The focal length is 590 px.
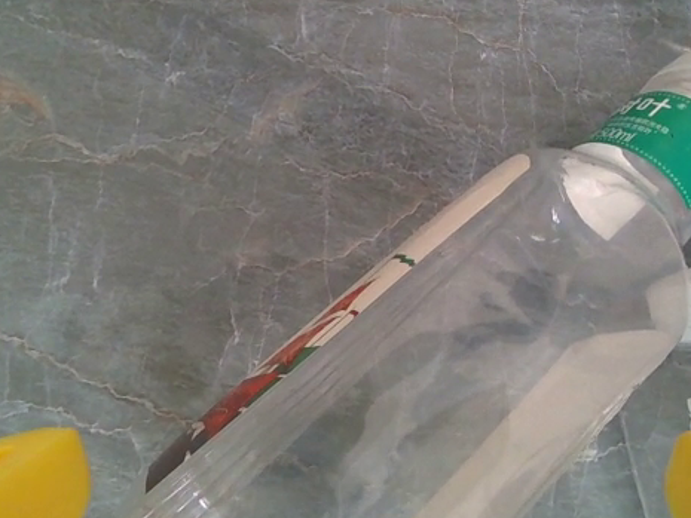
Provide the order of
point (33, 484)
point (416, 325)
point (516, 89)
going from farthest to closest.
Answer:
point (516, 89) > point (416, 325) > point (33, 484)

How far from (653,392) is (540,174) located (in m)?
0.106

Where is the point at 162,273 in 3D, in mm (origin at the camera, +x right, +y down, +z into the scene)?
(-53, 4, 172)

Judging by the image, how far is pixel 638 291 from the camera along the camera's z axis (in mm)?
135

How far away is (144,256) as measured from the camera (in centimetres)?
17.1

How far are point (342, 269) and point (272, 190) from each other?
0.032 m

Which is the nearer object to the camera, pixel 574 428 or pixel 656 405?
pixel 574 428

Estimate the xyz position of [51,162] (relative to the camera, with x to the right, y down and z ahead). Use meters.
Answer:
(-0.084, -0.028, 0.168)

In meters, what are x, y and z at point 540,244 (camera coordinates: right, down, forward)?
(0.045, -0.003, 0.132)

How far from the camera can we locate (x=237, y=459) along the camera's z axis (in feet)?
0.385

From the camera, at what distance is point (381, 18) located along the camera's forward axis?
0.611ft

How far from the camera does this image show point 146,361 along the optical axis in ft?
0.556

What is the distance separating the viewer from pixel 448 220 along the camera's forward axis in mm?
138

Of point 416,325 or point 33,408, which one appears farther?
point 33,408

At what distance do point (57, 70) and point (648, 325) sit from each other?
17.4 cm

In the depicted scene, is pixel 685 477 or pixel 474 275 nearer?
pixel 685 477

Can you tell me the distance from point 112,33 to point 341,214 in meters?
0.086

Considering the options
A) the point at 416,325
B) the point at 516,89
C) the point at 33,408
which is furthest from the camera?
the point at 516,89

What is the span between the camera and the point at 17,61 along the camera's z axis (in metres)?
0.168

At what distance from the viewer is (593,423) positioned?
0.131m

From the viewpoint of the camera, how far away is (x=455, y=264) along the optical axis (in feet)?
0.428

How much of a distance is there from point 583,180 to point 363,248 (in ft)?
0.232

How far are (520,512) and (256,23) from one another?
154 mm
